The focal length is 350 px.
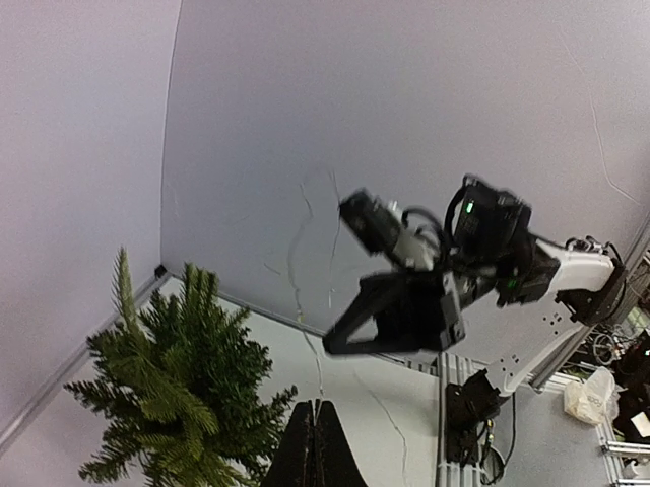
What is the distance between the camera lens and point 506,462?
0.539m

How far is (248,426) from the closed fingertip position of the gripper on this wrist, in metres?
0.209

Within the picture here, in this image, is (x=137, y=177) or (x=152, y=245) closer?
(x=137, y=177)

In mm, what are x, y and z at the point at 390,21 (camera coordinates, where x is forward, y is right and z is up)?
(492, 125, 360)

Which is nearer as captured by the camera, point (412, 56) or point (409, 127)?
point (412, 56)

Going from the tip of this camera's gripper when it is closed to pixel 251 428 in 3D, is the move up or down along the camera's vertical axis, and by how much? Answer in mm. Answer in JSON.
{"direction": "down", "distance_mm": 113}

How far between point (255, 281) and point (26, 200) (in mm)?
528

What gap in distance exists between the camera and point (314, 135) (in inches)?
24.26

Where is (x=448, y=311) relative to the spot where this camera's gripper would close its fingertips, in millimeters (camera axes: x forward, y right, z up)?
(165, 106, -7)

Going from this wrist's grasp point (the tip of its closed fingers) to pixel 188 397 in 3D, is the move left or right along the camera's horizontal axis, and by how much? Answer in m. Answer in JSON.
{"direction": "left", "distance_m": 0.077}

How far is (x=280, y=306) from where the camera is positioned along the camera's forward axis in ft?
2.674

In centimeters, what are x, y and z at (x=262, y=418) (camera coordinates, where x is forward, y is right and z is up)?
(27.4, -4.7, -15.9)

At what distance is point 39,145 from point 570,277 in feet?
2.472

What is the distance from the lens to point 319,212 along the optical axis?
26.93 inches

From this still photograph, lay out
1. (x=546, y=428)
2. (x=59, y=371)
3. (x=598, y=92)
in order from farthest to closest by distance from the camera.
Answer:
1. (x=546, y=428)
2. (x=59, y=371)
3. (x=598, y=92)

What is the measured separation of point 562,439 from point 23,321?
1.153 m

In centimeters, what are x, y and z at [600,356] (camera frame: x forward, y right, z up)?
(186.8, 213.2, -89.1)

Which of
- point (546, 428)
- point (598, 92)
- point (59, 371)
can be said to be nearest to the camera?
point (598, 92)

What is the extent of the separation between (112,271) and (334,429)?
0.726 metres

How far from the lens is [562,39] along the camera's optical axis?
0.419 meters

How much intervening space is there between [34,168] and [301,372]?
61.3 centimetres

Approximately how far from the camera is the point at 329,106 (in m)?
0.586

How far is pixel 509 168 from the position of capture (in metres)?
0.552

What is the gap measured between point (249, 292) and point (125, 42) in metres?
0.609

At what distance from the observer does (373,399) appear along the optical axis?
0.655 meters

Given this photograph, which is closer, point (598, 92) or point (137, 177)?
point (598, 92)

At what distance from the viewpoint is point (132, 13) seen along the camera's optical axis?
0.443 m
